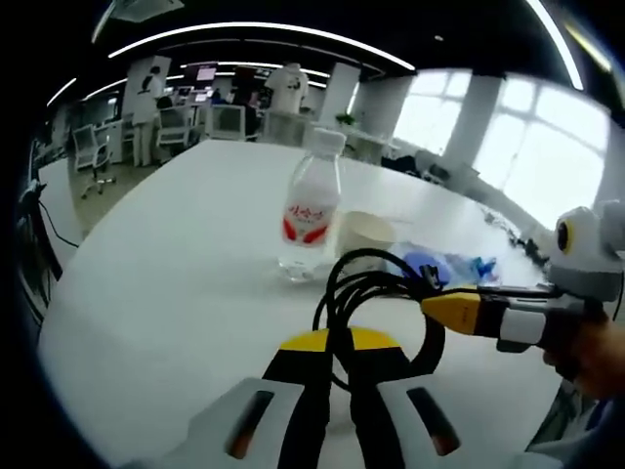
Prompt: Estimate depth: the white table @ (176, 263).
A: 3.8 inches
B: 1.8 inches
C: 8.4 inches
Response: C

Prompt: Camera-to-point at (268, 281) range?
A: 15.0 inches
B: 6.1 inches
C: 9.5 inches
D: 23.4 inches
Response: C

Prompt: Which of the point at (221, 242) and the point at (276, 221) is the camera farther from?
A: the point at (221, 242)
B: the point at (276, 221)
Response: B

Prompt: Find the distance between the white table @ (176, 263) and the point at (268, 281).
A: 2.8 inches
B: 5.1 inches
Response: B

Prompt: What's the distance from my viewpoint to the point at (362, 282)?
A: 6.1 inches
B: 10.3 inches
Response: A

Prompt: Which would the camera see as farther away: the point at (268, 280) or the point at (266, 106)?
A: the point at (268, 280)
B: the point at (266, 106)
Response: B

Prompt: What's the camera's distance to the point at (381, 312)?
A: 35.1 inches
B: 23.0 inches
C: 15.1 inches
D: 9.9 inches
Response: D

